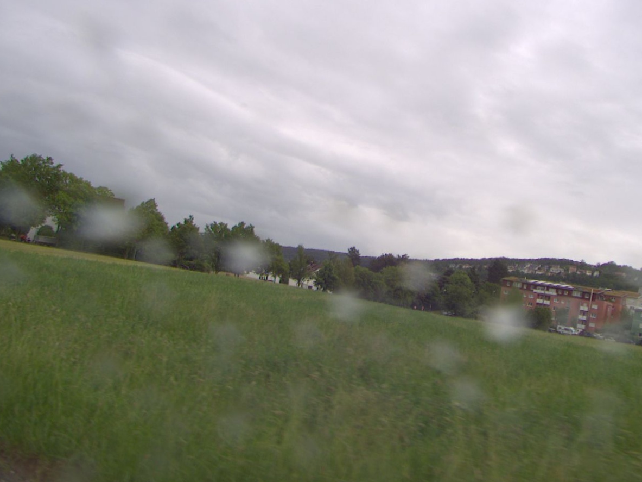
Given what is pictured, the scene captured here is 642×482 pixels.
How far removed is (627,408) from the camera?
22.2ft

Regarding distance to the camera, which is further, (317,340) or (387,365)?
(317,340)

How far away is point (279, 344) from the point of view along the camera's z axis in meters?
8.18

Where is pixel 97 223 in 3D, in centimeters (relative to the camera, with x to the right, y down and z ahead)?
(-2814, -199, 7126)

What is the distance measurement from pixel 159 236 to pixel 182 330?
72.1 m

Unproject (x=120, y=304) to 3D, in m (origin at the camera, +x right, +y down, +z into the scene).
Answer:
(-3.37, 1.05, 9.44)

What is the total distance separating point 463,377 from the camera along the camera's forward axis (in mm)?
6762

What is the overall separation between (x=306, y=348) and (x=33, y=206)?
266 feet

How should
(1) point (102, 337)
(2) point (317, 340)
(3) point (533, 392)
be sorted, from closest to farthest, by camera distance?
(1) point (102, 337)
(3) point (533, 392)
(2) point (317, 340)

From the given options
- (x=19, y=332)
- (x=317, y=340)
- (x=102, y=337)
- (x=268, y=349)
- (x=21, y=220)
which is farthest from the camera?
(x=21, y=220)

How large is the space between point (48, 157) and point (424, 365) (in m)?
73.1

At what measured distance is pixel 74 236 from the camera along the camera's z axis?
72.1 metres

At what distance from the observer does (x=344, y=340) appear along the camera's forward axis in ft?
31.4

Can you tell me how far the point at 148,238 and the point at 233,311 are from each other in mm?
67760

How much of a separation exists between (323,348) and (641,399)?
4.67 metres

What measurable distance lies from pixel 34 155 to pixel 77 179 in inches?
213

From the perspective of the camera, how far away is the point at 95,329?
716cm

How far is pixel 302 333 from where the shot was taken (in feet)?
33.4

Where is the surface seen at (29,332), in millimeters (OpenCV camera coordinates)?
(-3256, 996, 6306)

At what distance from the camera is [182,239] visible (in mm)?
80647

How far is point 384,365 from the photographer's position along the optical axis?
22.9 feet

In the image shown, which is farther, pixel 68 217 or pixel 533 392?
pixel 68 217
